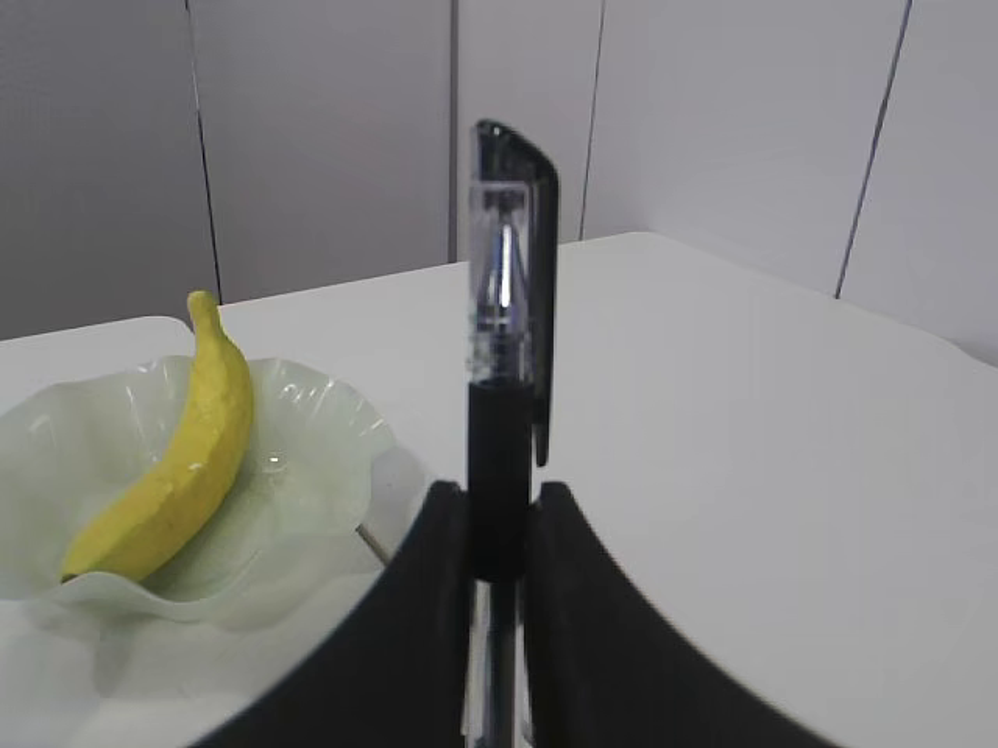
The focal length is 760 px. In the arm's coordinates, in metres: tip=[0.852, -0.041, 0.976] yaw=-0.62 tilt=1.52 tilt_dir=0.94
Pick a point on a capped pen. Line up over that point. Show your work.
Capped pen: at (504, 391)
Where the gripper would land: (494, 505)
Offset right in the image ~ -0.001 m
Offset up in the image ~ -0.006 m (as if seen from straight overhead; perspective puts the point's pixel above the landing spot)
Image right, in the arm's axes = (cos(yaw), sin(yaw)) = (cos(-0.62), sin(-0.62)) = (0.814, -0.581)
Image up, in the arm's axes = (-sin(yaw), cos(yaw)) = (0.581, 0.814)
Move = offset right * image right + offset up * image up = -0.001 * (0.814, -0.581) + (-0.006) * (0.581, 0.814) = (-0.004, -0.004) m
New position = tip + move = (0.852, -0.041) + (-0.004, -0.004) = (0.848, -0.045) m
Length of the move = sqrt((-0.004)**2 + (-0.004)**2) = 0.006 m
Lined up already (within 0.02 m)? 0.006 < 0.02, so yes
